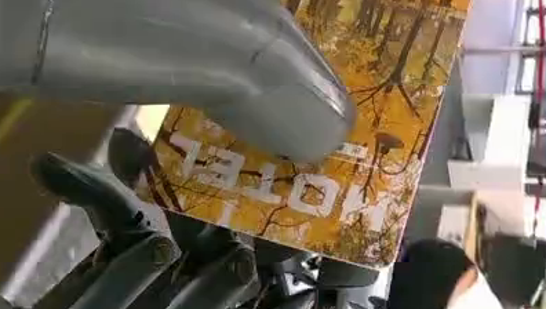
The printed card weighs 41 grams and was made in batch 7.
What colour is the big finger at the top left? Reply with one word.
Grey
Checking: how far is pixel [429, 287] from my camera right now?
190.4 centimetres
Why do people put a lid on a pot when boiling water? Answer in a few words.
To trap heat and boil faster
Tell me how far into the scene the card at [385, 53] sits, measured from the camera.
12.5 centimetres
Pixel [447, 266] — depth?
192.0 centimetres
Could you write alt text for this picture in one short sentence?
A robotic hand grips a printed card decorated with autumn trees.
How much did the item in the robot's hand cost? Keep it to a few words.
Can't tell from the photo
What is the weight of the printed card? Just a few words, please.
41 grams
